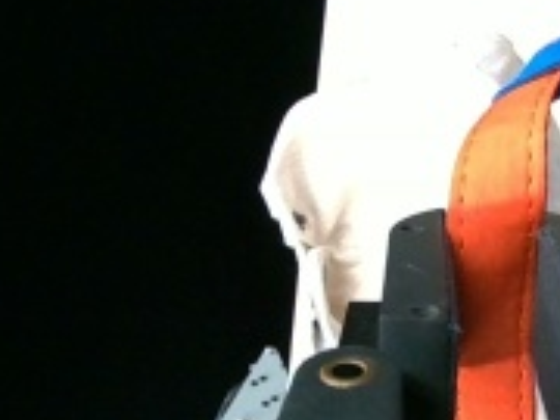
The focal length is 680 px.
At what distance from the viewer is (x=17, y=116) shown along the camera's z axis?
3.902ft

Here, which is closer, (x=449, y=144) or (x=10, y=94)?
(x=449, y=144)

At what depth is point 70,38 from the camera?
4.049 ft

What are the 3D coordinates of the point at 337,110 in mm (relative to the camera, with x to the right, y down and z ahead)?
(26, -43, 296)

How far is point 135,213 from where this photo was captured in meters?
1.287

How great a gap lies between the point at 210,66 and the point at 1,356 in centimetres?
62.3

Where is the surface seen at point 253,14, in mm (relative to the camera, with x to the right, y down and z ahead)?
(-46, -402, 1438)

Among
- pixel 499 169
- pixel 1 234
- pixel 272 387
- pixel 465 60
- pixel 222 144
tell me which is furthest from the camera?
pixel 222 144

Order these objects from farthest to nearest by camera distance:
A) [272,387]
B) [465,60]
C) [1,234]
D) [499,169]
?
[1,234] → [272,387] → [465,60] → [499,169]

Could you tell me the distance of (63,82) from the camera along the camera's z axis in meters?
1.231

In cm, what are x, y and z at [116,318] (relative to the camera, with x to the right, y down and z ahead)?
(-27.5, 19.2, 126.9)

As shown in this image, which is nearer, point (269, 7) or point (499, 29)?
point (499, 29)

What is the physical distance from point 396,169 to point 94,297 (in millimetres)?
1039

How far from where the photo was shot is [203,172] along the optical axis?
1357 mm

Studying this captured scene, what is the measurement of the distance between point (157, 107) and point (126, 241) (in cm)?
24.9

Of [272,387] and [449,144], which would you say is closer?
[449,144]

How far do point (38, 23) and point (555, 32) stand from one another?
3.127ft

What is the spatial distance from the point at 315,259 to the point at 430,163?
0.064 metres

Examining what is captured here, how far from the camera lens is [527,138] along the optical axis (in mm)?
101

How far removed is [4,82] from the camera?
46.47 inches

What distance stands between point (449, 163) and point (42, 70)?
1054mm

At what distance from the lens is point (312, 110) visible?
0.300m

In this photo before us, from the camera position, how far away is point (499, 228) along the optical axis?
10.0cm
